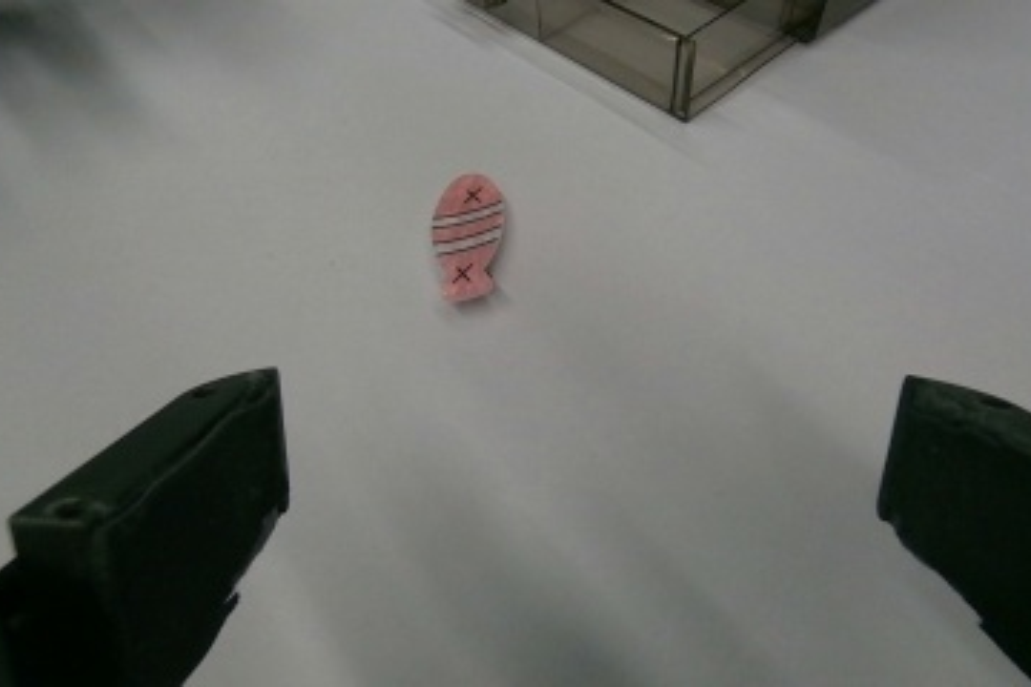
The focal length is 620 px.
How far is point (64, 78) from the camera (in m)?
0.279
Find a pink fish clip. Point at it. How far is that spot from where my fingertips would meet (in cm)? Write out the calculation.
Where the fingertips would meet: pixel (566, 379), depth ≈ 11.2 cm
Pink fish clip: pixel (471, 213), depth ≈ 19.9 cm
Ahead = object depth - fingertip depth = 19.9 - 11.2 = 8.7 cm
Right of the fingertips ≈ -2.4 cm
Down from the fingertips ≈ -4.8 cm
Distance = sqrt(ahead^2 + right^2 + down^2) = sqrt(8.7^2 + (-2.4)^2 + (-4.8)^2) = 10.2 cm
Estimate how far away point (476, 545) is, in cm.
14.3
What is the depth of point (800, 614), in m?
0.128
